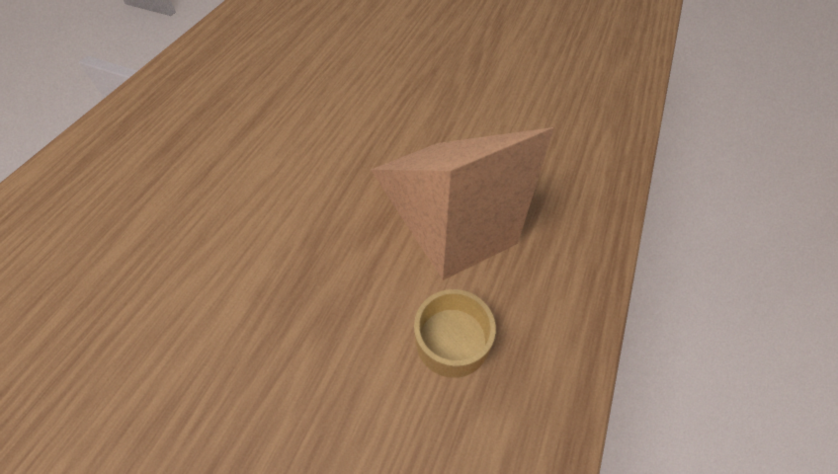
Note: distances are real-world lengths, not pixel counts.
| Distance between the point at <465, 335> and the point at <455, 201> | 9.6 centimeters |
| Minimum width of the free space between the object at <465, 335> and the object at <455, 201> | 2.1 centimeters |
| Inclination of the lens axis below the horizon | 56° |
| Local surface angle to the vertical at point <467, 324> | 90° |
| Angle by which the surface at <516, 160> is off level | 90° |
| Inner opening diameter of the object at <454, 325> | 4.4 centimeters |
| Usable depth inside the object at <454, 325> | 2.3 centimeters |
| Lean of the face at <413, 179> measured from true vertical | 0° |
